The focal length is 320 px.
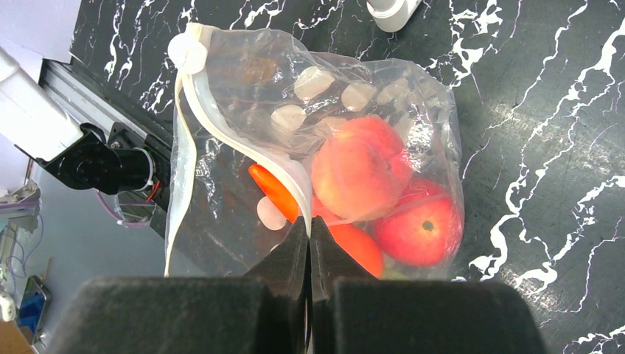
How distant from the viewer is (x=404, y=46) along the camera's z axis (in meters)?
0.323

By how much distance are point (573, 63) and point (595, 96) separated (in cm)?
3.3

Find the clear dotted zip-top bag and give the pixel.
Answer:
(214, 200)

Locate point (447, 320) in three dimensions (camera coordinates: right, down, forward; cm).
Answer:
(1.3, 1.4, 3.2)

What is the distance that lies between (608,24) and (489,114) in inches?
4.17

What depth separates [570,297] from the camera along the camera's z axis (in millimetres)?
277

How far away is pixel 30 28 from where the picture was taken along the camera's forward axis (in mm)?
546

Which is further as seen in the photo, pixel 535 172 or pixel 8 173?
pixel 8 173

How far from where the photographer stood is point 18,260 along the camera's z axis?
0.699 metres

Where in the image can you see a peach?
[357, 166]

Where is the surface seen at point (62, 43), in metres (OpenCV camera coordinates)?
(-0.454, -0.248, 0.572)

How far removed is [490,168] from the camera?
11.71 inches

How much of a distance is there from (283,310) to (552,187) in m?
0.317

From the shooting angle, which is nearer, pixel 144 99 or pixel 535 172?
pixel 535 172

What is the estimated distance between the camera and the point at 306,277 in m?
0.086

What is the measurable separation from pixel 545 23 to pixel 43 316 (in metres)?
0.956

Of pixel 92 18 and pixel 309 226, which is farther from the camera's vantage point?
pixel 92 18

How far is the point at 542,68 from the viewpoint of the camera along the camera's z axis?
0.903 feet

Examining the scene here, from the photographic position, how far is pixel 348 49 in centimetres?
34.8
